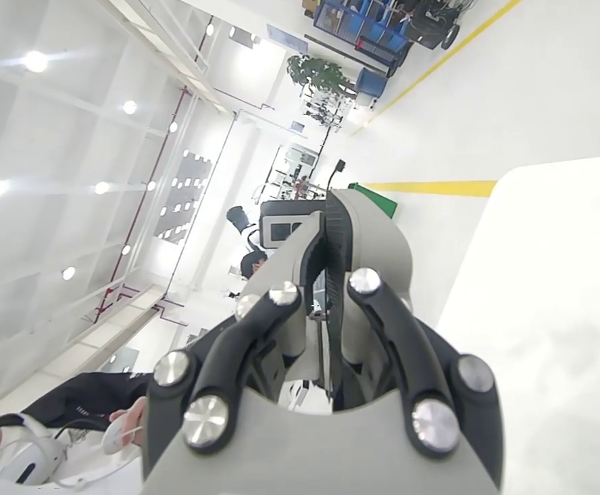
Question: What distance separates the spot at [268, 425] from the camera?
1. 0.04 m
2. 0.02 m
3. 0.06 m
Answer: 3. 0.06 m

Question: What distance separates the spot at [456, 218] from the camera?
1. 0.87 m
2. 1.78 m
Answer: 2. 1.78 m

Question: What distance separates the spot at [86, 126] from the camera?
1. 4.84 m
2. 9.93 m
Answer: 1. 4.84 m

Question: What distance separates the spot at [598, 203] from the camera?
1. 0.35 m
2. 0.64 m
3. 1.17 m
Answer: 1. 0.35 m

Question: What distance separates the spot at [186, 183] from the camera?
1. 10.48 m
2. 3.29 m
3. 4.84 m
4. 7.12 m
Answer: 4. 7.12 m

